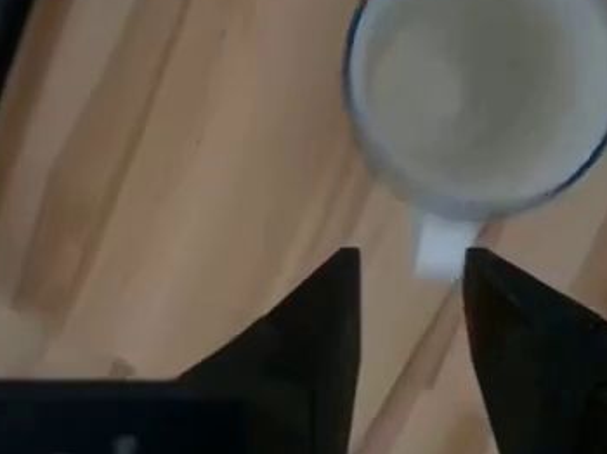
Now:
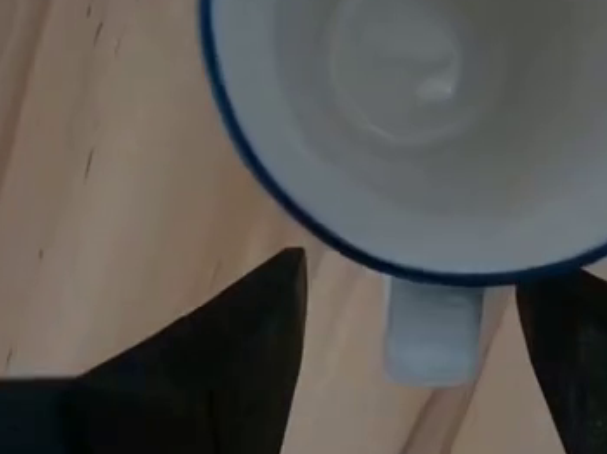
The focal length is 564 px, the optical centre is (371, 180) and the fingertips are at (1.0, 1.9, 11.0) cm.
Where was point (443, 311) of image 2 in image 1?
[455, 225]
